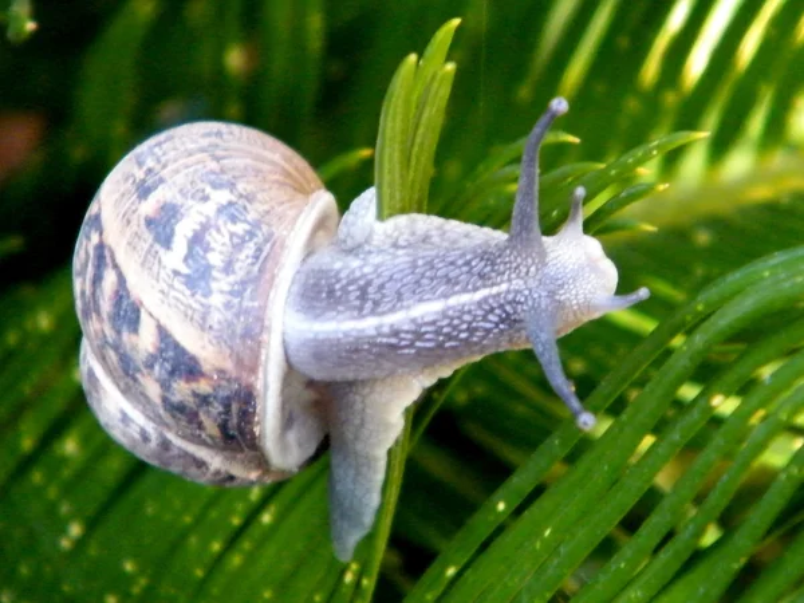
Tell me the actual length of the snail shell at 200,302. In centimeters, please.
3.0 centimetres.
